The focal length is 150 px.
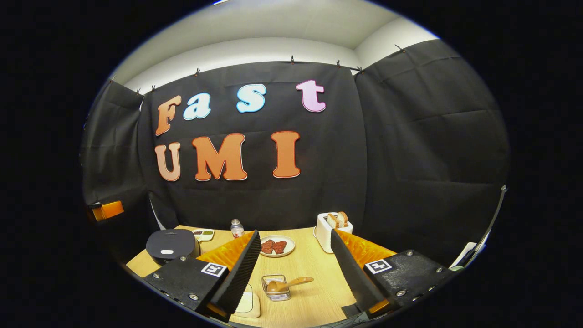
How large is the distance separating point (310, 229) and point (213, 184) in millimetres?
658

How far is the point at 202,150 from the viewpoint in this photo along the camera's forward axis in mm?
767

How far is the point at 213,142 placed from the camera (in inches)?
30.76

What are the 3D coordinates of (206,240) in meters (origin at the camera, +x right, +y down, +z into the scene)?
(-0.495, 0.476, 0.619)

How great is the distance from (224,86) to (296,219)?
3.613 ft

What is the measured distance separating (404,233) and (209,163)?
1.250 meters

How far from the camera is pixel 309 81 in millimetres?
902

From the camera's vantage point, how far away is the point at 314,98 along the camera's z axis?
0.901m

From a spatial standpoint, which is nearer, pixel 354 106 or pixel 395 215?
pixel 395 215

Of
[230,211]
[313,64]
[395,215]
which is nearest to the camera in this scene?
[395,215]

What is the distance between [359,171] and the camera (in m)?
0.905

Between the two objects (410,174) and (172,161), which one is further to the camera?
(172,161)

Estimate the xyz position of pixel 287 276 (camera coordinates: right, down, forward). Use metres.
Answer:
(-0.021, 0.460, 0.392)

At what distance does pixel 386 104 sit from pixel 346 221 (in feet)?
2.846

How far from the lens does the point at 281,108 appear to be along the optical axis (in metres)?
0.852

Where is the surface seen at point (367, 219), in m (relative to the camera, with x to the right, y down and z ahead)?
(0.506, 0.407, 0.848)

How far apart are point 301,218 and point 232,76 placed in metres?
1.177

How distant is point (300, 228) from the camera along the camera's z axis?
2.654 ft

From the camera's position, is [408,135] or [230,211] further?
[230,211]

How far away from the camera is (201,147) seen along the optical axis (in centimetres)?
76.3

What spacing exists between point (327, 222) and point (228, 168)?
2.080 feet

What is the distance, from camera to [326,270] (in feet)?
1.351

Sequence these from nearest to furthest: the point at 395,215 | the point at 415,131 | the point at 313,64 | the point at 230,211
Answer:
1. the point at 415,131
2. the point at 395,215
3. the point at 230,211
4. the point at 313,64
